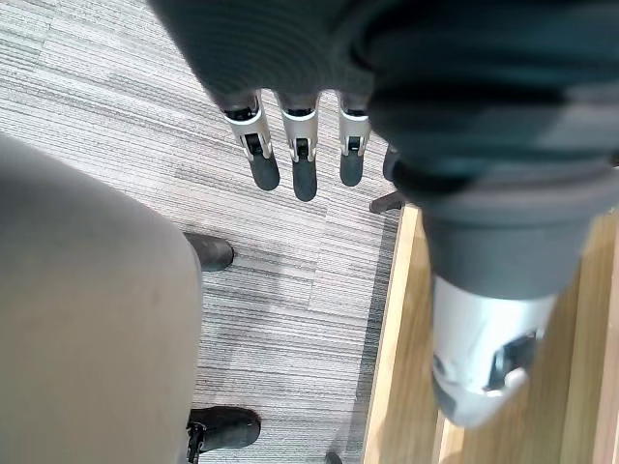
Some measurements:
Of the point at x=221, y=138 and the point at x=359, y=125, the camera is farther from the point at x=221, y=138.
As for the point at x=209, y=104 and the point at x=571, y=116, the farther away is the point at x=209, y=104.
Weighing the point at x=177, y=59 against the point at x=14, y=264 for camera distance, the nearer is the point at x=14, y=264.
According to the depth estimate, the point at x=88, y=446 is 9.1 centimeters from the camera.
